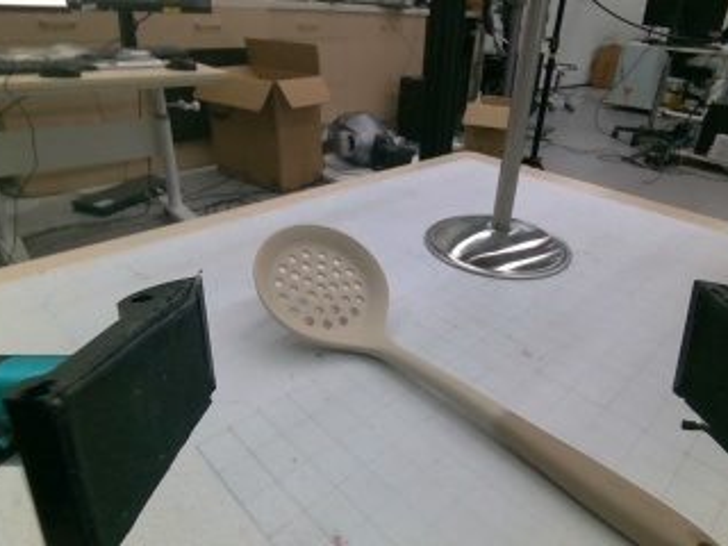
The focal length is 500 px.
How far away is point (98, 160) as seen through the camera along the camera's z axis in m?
1.90

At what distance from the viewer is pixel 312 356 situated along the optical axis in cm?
34.2

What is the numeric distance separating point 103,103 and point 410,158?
4.645 feet

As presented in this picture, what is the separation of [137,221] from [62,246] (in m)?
0.30

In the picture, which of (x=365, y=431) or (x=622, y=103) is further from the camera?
(x=622, y=103)

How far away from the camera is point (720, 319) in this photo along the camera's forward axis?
3.19 inches

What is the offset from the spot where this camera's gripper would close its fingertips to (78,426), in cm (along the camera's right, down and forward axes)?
(-4.7, 0.9, -5.9)

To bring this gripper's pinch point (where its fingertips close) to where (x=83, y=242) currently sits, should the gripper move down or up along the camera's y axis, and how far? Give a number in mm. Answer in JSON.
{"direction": "up", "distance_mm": 125}

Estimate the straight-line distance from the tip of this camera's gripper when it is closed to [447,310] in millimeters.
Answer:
288

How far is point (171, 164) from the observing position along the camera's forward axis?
197.8 centimetres

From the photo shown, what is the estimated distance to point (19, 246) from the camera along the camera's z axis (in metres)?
1.79

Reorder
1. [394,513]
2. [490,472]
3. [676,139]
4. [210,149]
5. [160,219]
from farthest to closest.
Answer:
[676,139]
[210,149]
[160,219]
[490,472]
[394,513]

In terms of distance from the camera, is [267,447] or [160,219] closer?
[267,447]

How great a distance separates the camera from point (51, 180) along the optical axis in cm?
232.5

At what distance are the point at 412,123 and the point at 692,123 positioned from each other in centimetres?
201.0

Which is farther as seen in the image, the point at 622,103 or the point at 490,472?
the point at 622,103

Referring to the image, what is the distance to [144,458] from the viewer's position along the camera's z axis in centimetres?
6.7

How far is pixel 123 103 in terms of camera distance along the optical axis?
2133mm

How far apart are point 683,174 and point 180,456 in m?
3.59

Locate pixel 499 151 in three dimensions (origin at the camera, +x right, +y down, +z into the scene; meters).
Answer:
(0.794, -0.713, 2.847)

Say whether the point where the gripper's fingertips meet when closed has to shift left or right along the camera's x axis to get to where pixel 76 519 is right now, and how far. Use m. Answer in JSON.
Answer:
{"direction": "left", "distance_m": 0.048}

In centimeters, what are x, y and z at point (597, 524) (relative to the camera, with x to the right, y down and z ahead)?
(11.3, 12.2, 23.1)

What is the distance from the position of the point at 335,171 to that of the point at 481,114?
2.991ft

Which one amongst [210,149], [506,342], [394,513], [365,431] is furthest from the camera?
[210,149]

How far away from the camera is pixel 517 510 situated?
0.24 meters

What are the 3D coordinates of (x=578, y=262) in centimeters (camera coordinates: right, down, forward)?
(21.1, -1.0, 47.2)

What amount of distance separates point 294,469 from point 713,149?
3.85 m
